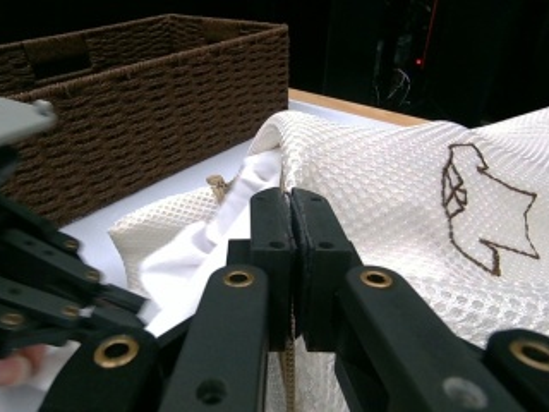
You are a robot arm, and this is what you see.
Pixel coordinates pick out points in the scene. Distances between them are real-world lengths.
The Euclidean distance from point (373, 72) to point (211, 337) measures 167.3 centimetres.
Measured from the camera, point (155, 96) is 34.9 centimetres away.
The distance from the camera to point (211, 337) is 5.7 centimetres.
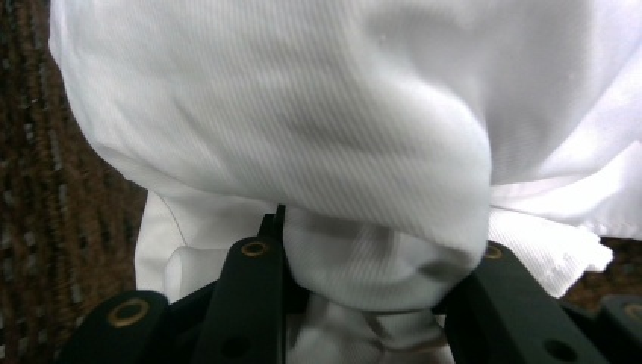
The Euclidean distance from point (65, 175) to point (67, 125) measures 2.1 centimetres.
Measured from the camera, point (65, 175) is 13.3 centimetres away.
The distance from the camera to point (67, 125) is 13.4 centimetres.
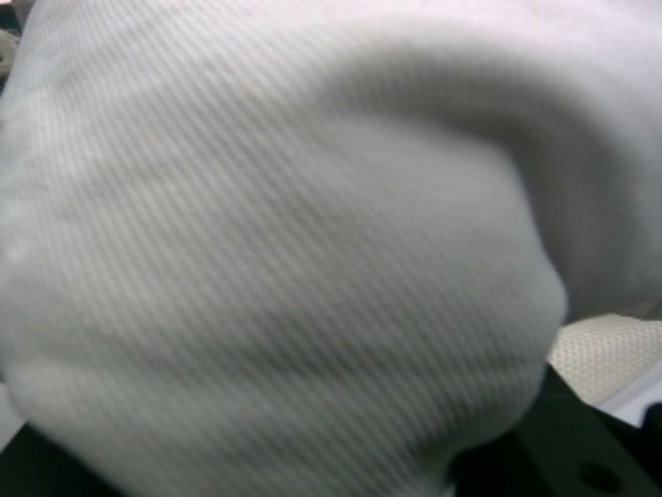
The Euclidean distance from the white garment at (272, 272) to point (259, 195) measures 0.9 centimetres.
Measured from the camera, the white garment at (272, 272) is 5.0 centimetres away.
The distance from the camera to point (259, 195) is 5.0 centimetres.
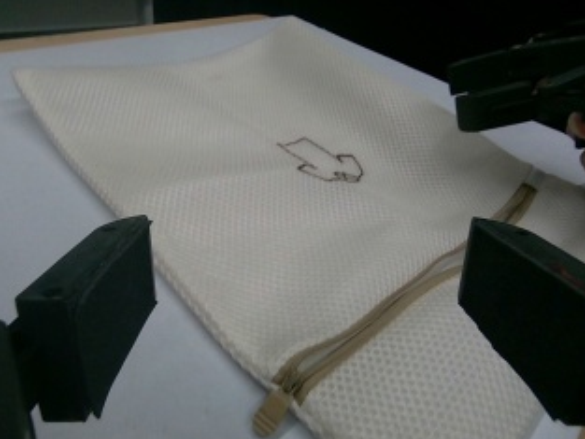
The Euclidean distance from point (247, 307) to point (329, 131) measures 20.0 centimetres.
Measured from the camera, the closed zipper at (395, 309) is 21.1 centimetres away.
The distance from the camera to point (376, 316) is 20.6 centimetres.
